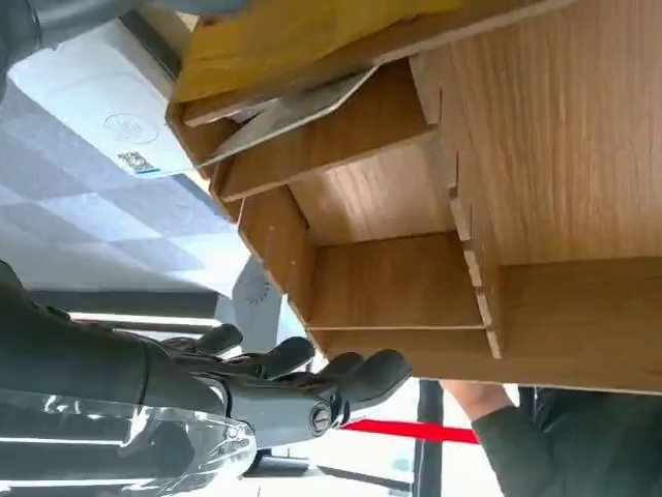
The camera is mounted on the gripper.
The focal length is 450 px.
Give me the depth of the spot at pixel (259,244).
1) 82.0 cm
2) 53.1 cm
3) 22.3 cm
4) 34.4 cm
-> 3
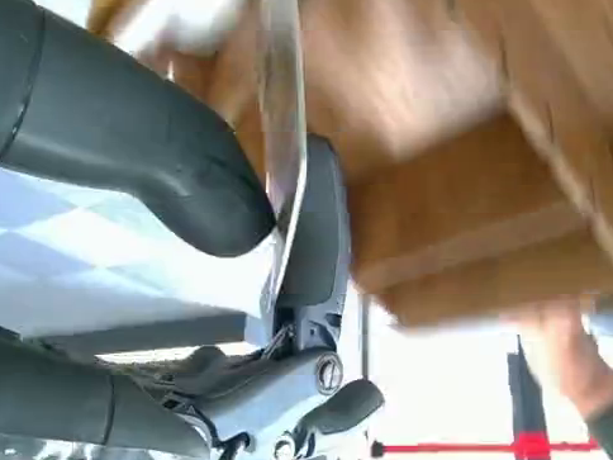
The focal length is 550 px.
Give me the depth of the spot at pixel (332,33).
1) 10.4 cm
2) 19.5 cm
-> 2
